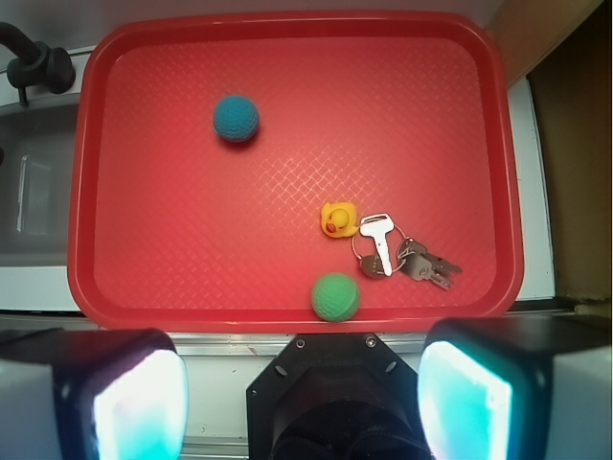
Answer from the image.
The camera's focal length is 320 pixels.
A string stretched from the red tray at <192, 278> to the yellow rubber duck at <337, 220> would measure 14.4 centimetres.
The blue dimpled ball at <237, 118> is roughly 4.0 centimetres across.
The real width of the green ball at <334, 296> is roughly 4.0 centimetres.
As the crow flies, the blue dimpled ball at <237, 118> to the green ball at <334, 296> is 17.4 centimetres.
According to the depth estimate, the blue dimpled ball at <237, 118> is 27.5 centimetres from the camera.
